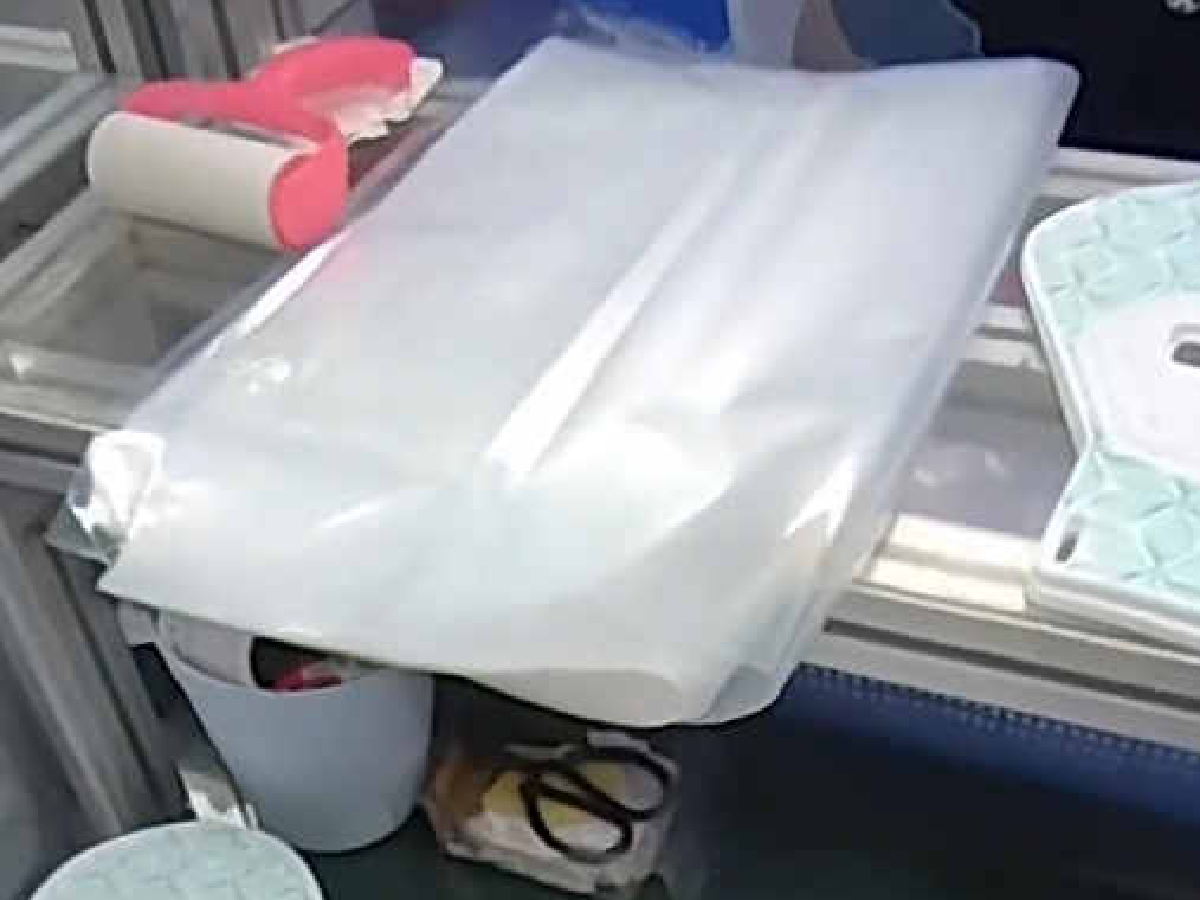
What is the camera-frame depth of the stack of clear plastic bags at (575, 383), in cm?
60.3
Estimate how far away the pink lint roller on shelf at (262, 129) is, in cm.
68.9
